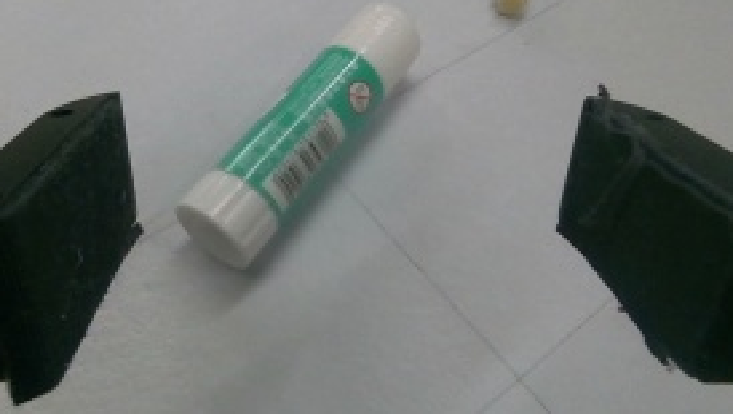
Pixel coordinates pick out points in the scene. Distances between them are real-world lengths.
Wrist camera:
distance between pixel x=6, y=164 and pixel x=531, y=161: 155 millimeters
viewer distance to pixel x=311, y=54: 211 millimeters
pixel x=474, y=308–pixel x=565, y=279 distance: 29 millimeters
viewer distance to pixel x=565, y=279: 171 millimeters
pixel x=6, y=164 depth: 75 millimeters
